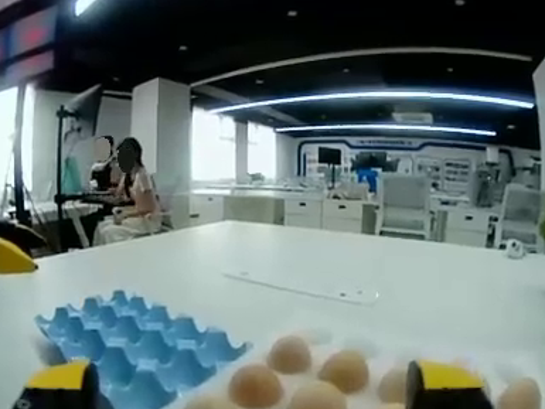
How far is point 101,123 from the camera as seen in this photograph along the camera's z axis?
13.975 feet

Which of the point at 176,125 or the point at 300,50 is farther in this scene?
the point at 176,125

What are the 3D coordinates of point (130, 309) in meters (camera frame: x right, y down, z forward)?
(-0.184, 0.135, 0.338)

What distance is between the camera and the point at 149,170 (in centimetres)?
417.7

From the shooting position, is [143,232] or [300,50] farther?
[300,50]

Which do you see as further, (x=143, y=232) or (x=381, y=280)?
(x=143, y=232)

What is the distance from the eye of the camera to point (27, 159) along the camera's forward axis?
3202mm

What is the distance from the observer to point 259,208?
3589mm

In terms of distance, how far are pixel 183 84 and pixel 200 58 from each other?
2.892 feet

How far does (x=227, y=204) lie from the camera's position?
3.355m

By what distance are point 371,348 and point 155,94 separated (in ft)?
15.077

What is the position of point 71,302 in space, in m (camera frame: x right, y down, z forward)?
(-0.321, 0.152, 0.377)

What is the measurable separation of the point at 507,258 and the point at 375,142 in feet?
20.017

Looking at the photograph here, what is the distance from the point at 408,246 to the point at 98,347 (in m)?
0.835

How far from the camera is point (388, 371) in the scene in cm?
19.0

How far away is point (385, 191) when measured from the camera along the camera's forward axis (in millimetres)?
2443

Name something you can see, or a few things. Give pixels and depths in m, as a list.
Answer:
- blue tray (140, 340): 0.255 m

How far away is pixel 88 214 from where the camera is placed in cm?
201.0
